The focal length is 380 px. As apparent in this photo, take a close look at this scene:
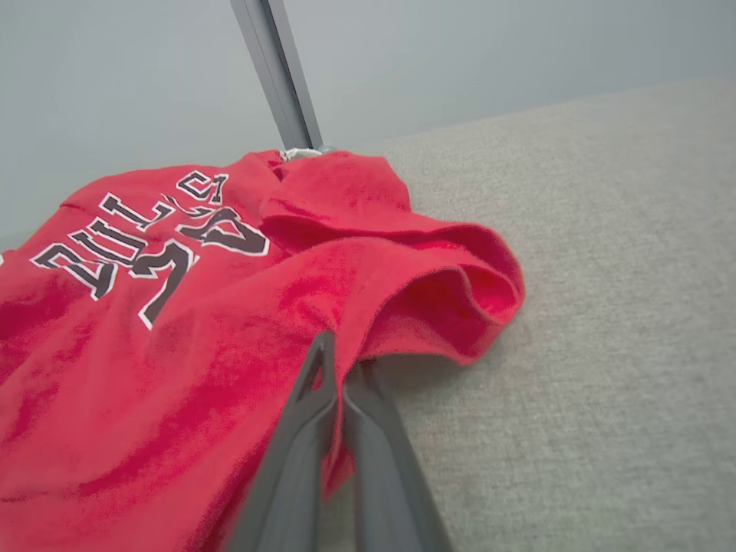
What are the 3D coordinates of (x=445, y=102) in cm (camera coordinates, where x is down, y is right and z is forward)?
(-25.8, 11.3, 60.0)

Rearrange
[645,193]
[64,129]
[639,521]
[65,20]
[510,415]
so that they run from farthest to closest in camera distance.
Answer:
[64,129], [65,20], [645,193], [510,415], [639,521]

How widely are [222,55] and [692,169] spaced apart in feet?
1.869

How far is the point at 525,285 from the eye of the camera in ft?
0.516

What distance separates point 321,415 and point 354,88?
59.6 cm

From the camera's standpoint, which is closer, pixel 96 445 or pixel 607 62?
pixel 96 445

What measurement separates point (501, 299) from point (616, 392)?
0.044 metres

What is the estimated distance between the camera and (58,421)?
13.5 centimetres

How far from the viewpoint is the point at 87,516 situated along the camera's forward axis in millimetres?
108

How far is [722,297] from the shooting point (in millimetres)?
139

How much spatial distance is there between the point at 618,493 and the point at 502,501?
2.9 centimetres

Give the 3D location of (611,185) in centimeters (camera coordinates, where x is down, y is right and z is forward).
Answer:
(-4.4, 11.8, 19.9)

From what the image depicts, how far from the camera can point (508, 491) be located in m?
0.103

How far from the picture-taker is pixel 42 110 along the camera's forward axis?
58.0 cm

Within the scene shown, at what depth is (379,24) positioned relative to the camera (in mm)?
531

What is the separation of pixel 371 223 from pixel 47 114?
724mm

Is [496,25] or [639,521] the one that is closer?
[639,521]

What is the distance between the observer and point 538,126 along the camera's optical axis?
27.8cm

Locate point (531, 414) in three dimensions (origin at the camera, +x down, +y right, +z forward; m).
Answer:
(0.042, 0.050, 0.118)

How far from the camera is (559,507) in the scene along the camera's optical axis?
9.9cm

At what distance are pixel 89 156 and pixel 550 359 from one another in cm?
78.6

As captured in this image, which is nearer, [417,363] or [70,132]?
[417,363]

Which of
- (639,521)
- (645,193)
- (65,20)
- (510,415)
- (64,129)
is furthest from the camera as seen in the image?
(64,129)
